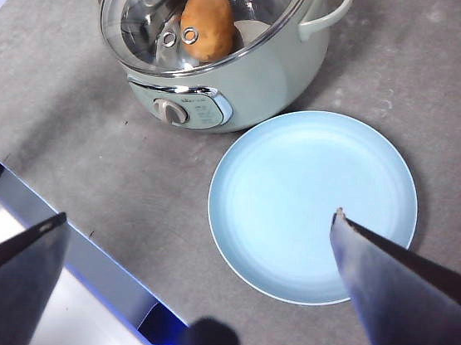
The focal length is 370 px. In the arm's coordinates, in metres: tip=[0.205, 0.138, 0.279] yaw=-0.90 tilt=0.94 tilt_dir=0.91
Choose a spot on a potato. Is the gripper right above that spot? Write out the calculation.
Potato: at (208, 25)
Going straight down, the gripper lands at: (285, 318)
Gap right in the picture ≈ -0.043 m
Gap up in the picture ≈ 0.285 m
Picture right, in the arm's axes = (cos(yaw), sin(yaw)) = (cos(-0.90), sin(-0.90)) = (0.622, -0.783)
Picture up, in the arm's axes = (-sin(yaw), cos(yaw)) = (0.783, 0.622)
Move = gap right * picture right + gap up * picture up = -0.043 * (0.622, -0.783) + 0.285 * (0.783, 0.622) = (0.196, 0.211) m
Goal = tip + move = (0.205, 0.138) + (0.196, 0.211) = (0.401, 0.349) m
Distance to move = sqrt(0.196^2 + 0.211^2) = 0.288 m
Lined up (within 0.02 m)? 0.288 >= 0.02, so no
